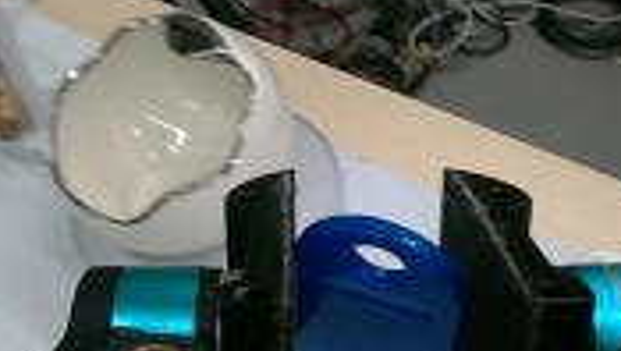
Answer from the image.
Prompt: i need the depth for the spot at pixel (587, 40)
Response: That's 152 cm.

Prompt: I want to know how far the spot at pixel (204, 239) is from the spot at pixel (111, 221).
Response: Roughly 5 cm.

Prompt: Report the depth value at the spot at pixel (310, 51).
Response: Its depth is about 157 cm.

